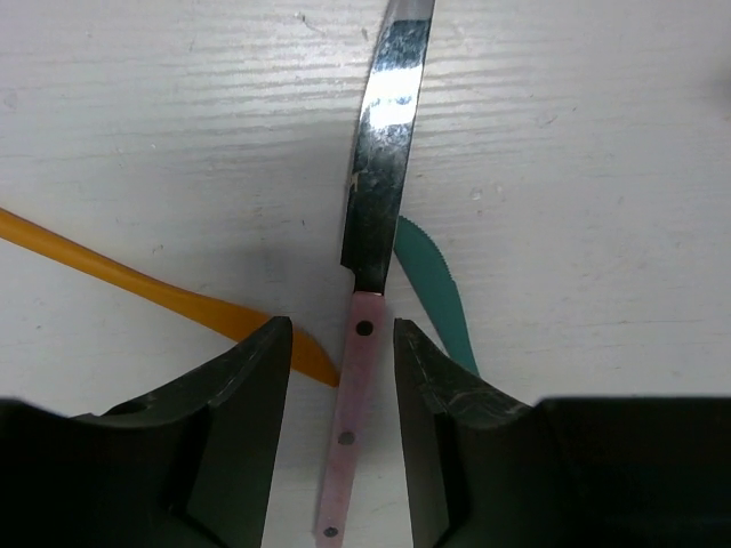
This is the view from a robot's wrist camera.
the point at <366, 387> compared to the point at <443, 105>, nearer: The point at <443, 105>.
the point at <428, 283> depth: 0.16m.
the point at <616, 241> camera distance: 0.16m.
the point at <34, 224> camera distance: 0.15m.
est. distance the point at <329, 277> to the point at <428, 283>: 0.04m.
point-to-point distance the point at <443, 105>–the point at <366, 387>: 0.10m.
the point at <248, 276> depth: 0.16m.
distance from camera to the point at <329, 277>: 0.16m.
